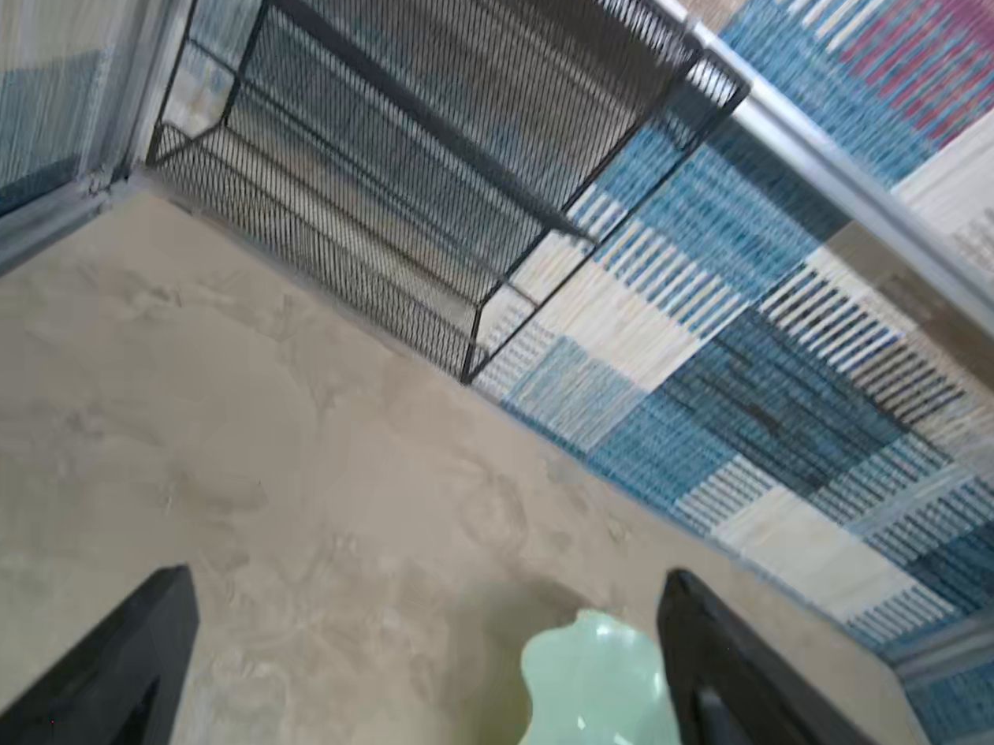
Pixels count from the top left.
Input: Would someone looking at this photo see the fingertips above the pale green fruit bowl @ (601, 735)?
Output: yes
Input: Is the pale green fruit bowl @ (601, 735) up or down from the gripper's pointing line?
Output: down
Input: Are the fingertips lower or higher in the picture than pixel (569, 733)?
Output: higher
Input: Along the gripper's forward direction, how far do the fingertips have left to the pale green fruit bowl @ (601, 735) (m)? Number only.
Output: 0.150
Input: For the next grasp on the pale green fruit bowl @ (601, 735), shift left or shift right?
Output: right
